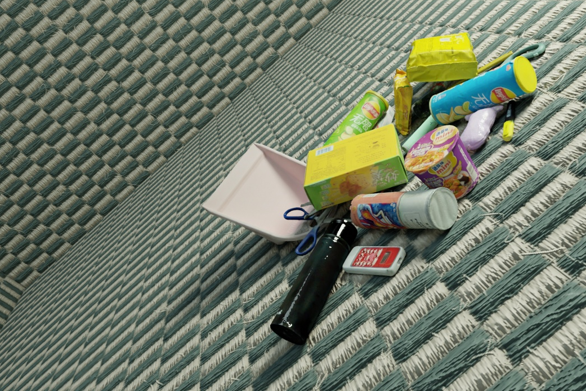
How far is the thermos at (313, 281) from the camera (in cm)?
96.6
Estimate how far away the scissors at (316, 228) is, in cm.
111.3
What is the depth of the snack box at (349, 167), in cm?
111.5
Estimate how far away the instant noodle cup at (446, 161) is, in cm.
91.2
